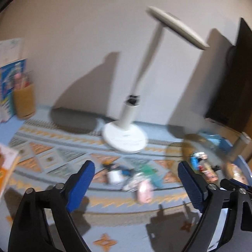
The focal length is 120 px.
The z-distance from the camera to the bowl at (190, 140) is 436 millimeters.
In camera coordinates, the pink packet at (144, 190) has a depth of 243 millimeters.
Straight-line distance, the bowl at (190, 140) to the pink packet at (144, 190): 308 millimeters.
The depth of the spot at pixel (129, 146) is 368 millimeters.
